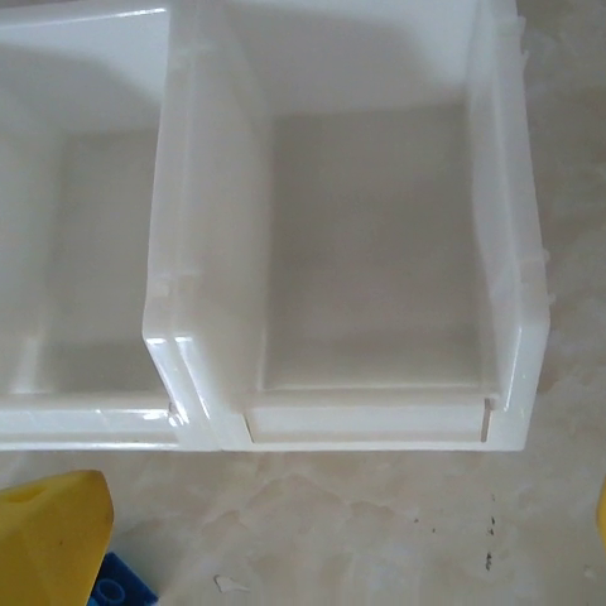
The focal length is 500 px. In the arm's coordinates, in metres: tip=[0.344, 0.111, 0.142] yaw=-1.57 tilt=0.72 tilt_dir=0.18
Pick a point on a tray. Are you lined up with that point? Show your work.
Tray: pixel (510, 291)
Spot straight below the gripper: (399, 461)
Error right in the picture ~ 0.041 m
Error up in the picture ~ 0.056 m
Picture right, in the arm's axes = (cos(yaw), sin(yaw)) = (cos(-1.57), sin(-1.57)) = (0.001, -1.000)
Picture up, in the arm's axes = (-sin(yaw), cos(yaw)) = (1.000, 0.001)
Move = error right * picture right + error up * picture up = 0.041 * (0.001, -1.000) + 0.056 * (1.000, 0.001) = (0.056, -0.041) m
New position = tip + move = (0.344, 0.111) + (0.056, -0.041) = (0.400, 0.070) m
Length of the move = sqrt(0.056**2 + (-0.041)**2) = 0.069 m
Lined up (within 0.02 m)? 0.069 >= 0.02, so no
